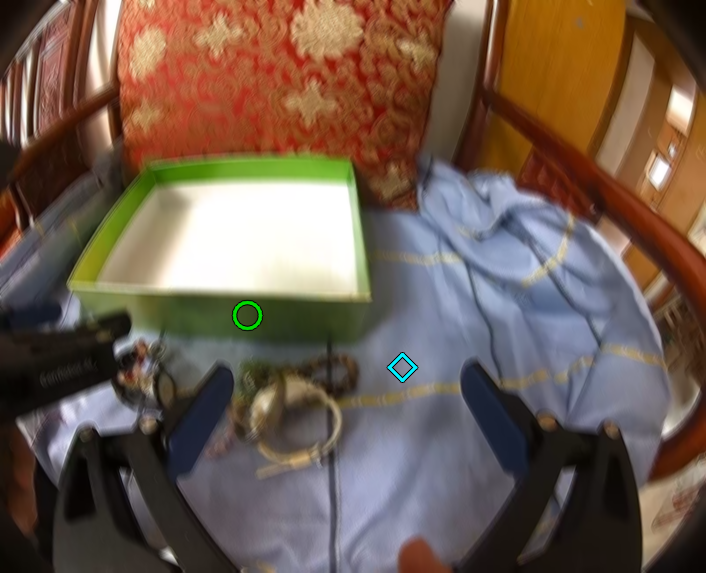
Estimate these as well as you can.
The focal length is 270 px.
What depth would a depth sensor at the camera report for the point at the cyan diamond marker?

22.6 centimeters

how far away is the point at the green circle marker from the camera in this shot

19.1 centimeters

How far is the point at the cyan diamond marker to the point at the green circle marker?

13.6 centimeters

